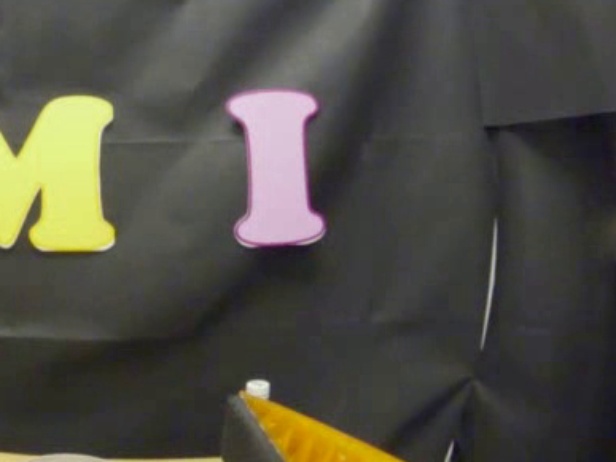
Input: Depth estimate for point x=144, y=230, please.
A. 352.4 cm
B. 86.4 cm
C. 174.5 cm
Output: B
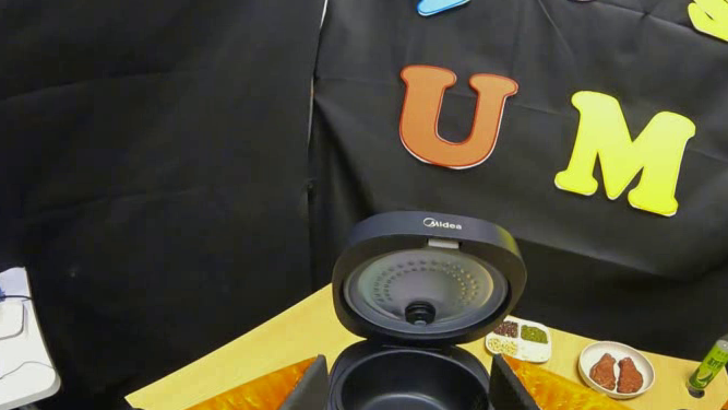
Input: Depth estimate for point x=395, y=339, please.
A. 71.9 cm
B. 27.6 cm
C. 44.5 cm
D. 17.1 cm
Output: C
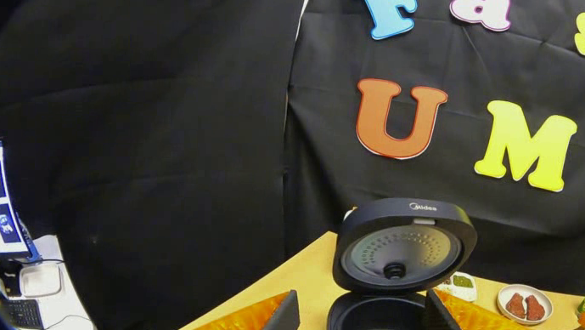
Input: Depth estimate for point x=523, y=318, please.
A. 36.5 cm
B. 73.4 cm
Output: A
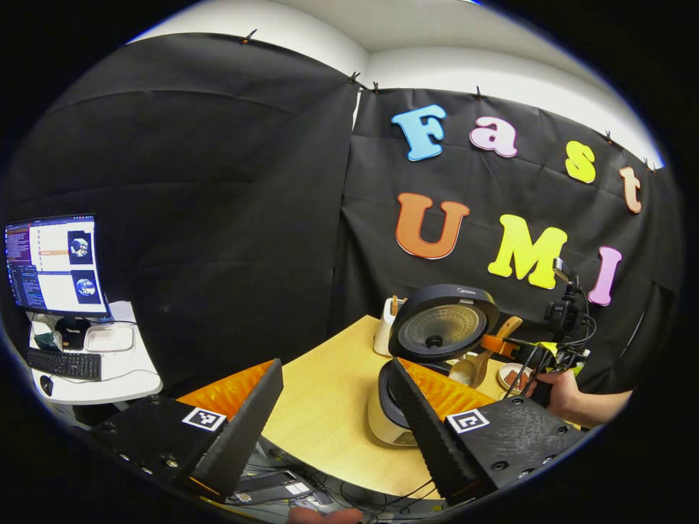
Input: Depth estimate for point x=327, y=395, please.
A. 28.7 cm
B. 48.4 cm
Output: B
